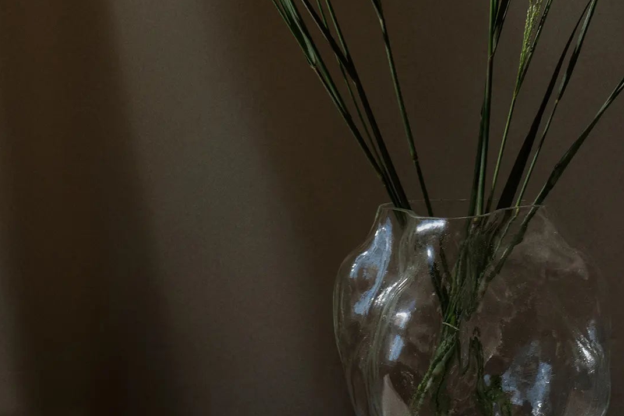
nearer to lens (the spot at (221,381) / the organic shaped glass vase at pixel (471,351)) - The organic shaped glass vase at pixel (471,351).
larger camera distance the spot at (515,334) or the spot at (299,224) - The spot at (299,224).
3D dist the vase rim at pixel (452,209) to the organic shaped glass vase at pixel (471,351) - 0.4 feet.
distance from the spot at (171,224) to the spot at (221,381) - 0.4 feet.
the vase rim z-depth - 4.6 feet.
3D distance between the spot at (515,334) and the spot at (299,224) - 1.1 feet.
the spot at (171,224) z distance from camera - 5.2 feet.
